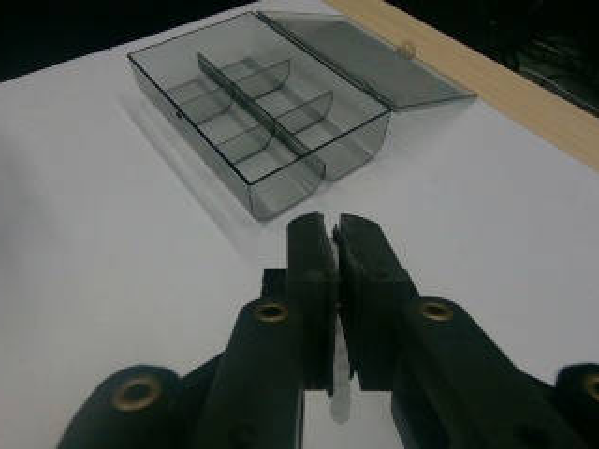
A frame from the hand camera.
Between the spot at pixel (x=171, y=412) and the spot at pixel (x=268, y=38), which is at greater depth? spot at pixel (x=268, y=38)
Find the distance between the white table sheet seen at (x=40, y=281) and the camera. (in mm) 251
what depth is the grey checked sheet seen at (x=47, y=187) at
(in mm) Grey checked sheet not found.
